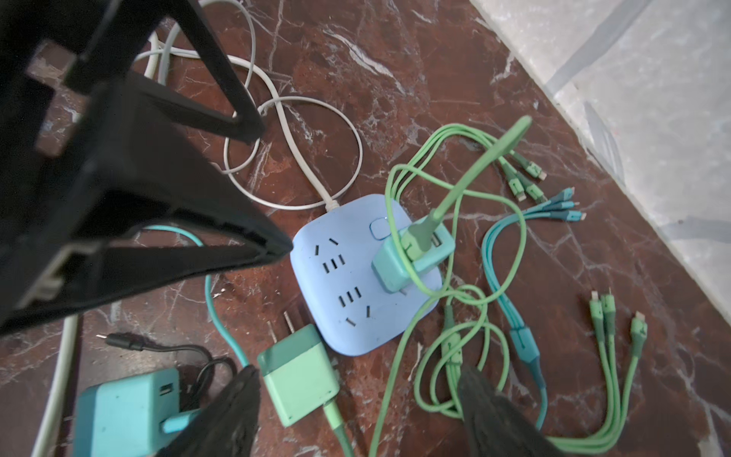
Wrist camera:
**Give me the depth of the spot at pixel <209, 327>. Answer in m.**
Roughly 0.195 m

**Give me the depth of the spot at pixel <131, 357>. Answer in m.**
Roughly 0.184 m

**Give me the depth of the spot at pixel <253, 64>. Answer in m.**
Roughly 0.269 m

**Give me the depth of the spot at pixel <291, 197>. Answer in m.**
Roughly 0.235 m

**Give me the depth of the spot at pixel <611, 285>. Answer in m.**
Roughly 0.241 m

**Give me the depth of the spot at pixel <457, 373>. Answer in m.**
Roughly 0.193 m

